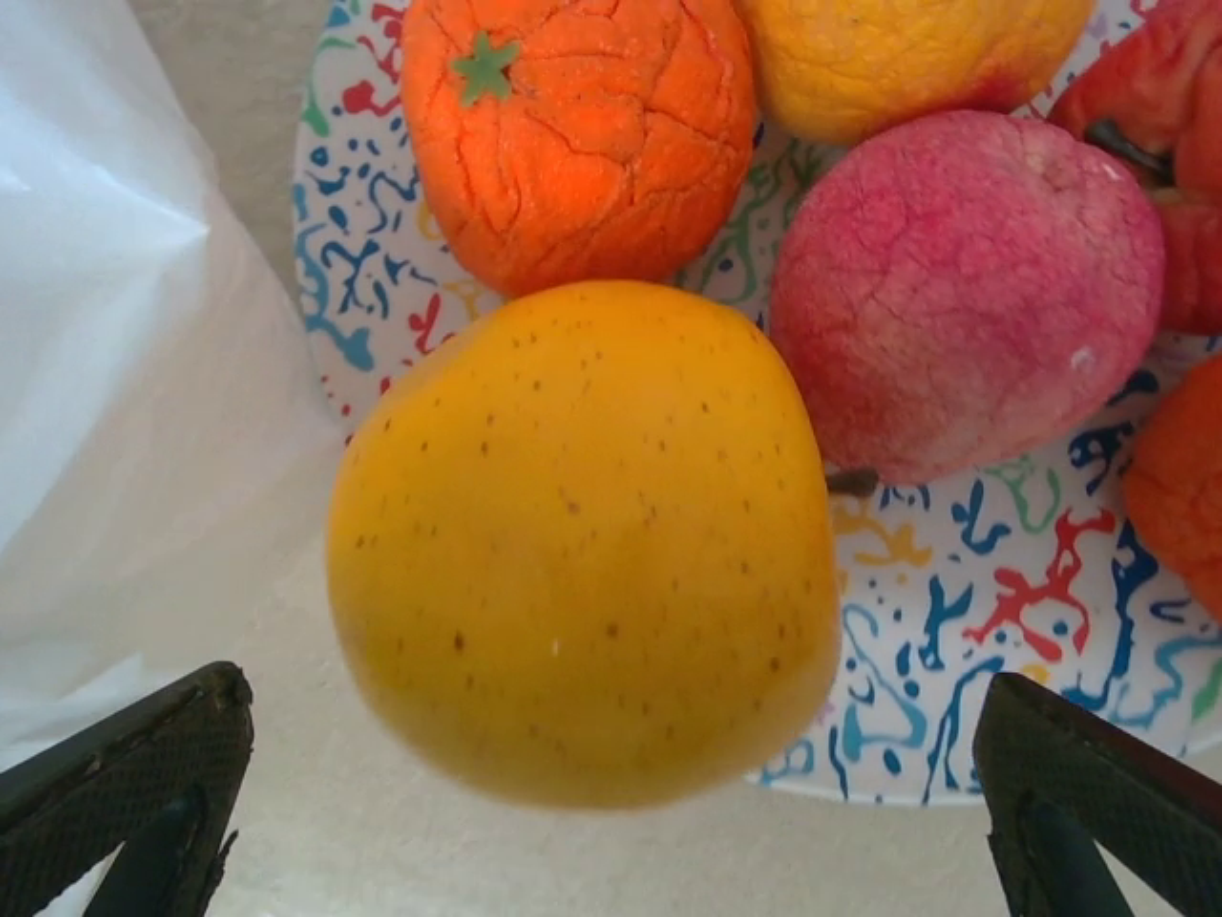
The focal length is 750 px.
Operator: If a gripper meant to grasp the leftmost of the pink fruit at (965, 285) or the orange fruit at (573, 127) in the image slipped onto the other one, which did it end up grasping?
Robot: The pink fruit
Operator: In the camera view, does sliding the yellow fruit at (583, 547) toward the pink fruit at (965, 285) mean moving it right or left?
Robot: Right
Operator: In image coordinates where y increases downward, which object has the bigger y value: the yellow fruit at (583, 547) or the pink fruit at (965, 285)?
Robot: The yellow fruit
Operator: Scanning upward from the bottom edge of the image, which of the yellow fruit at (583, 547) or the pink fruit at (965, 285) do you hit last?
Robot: The pink fruit
